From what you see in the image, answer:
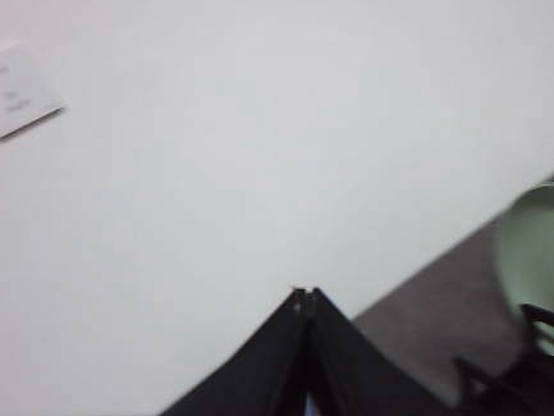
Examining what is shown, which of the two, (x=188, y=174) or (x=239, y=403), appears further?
(x=188, y=174)

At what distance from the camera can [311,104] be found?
85.9 centimetres

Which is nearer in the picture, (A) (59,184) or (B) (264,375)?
(B) (264,375)

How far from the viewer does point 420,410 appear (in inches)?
3.17

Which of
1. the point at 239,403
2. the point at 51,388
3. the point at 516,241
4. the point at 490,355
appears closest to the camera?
the point at 239,403

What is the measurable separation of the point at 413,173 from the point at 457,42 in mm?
224

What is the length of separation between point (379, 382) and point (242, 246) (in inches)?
30.39

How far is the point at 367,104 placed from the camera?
0.89 m

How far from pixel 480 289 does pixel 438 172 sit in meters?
0.22

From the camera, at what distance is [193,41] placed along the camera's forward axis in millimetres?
799

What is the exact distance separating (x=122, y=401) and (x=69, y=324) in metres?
0.13

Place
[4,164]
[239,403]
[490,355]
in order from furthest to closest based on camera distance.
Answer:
[4,164] > [490,355] > [239,403]

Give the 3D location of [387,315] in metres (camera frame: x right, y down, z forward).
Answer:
(0.166, 0.162, 0.872)

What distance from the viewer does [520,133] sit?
99.3cm

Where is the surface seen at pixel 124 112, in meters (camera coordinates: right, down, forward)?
(-0.203, -0.129, 0.786)

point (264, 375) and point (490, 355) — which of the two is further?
point (490, 355)

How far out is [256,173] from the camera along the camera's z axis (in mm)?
848

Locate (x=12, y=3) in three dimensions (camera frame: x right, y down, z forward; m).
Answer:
(-0.328, -0.255, 0.735)

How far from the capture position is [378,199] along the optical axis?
917 millimetres

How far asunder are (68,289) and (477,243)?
0.62 meters

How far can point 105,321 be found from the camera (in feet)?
2.69

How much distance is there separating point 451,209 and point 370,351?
35.94 inches

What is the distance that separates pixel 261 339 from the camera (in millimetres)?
105
